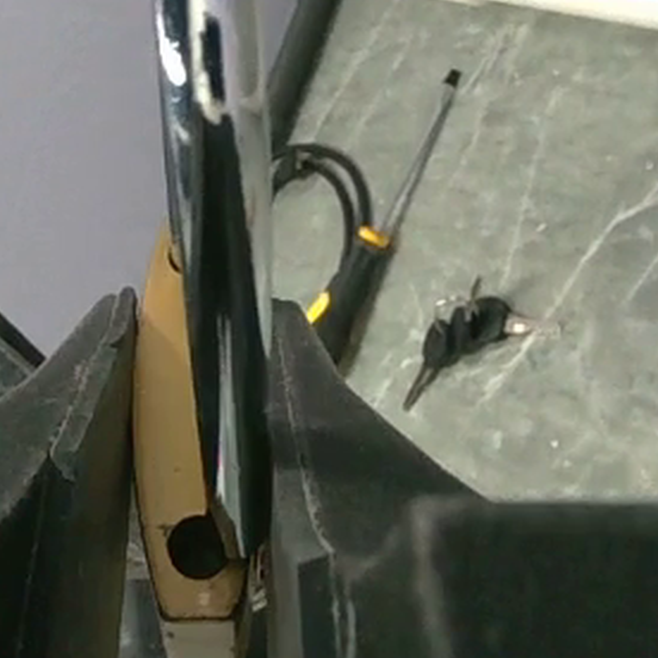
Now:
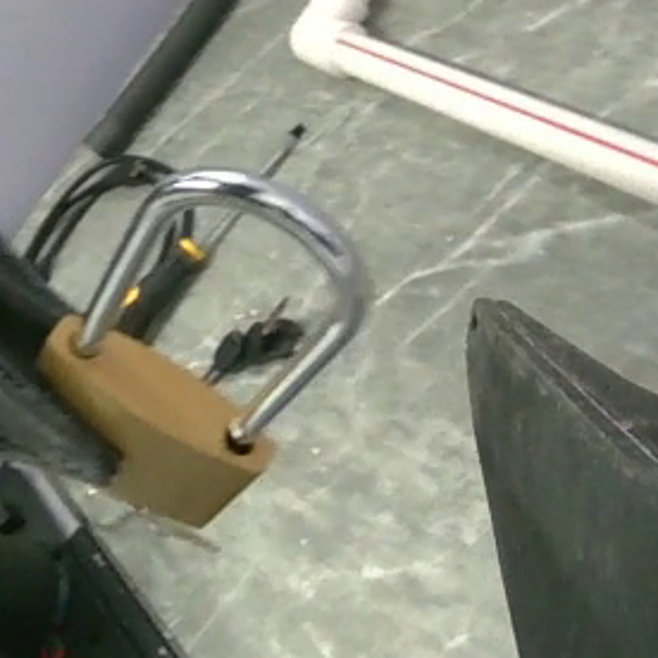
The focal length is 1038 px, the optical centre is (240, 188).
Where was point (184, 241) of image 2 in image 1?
[363, 230]
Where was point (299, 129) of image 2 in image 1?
[453, 75]
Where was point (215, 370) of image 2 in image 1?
[428, 367]
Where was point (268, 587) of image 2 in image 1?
hidden
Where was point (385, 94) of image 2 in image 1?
[534, 12]
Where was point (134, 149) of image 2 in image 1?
[296, 137]
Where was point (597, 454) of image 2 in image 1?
on the gripper
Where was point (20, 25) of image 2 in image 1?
[147, 42]
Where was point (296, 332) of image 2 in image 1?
[503, 309]
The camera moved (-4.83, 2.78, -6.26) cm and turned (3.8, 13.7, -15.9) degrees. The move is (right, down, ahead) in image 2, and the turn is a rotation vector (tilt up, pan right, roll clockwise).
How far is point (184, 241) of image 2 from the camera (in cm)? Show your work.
Match in image 1: (363, 230)
Lens distortion: small
With the camera's turn undone = (363, 230) rotated by (-3.8, -13.7, 15.9) degrees = (91, 297)
Parallax in x = 91 − 184 = -93 px
Pixels from centre = 91 − 240 = -149 px
Depth = (focal length × move right − pixels from centre × move ahead) ÷ parallax = (1038 × (-4.83) − (-149) × (-6.26)) ÷ (-93) = (-5013.54 − 932.74) ÷ (-93) = -5946.28 ÷ (-93) = 63.9 cm
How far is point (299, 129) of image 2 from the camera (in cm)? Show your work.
Match in image 1: (453, 75)
Lens distortion: small
With the camera's turn undone = (453, 75) rotated by (-3.8, -13.7, 15.9) degrees = (217, 173)
Parallax in x = 217 − 299 = -82 px
Pixels from centre = 217 − 240 = -23 px
Depth = (focal length × move right − pixels from centre × move ahead) ÷ parallax = (1038 × (-4.83) − (-23) × (-6.26)) ÷ (-82) = (-5013.54 − 143.98) ÷ (-82) = -5157.52 ÷ (-82) = 62.9 cm
